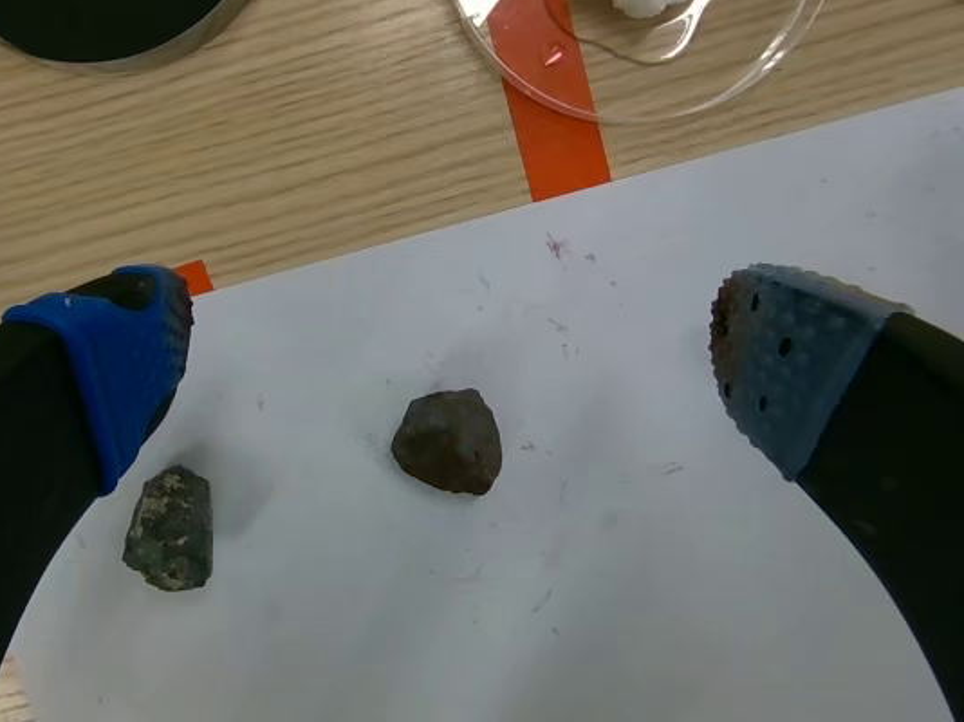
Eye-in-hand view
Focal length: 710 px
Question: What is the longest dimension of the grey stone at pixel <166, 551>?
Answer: 28 millimetres.

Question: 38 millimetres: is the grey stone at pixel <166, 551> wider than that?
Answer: No.

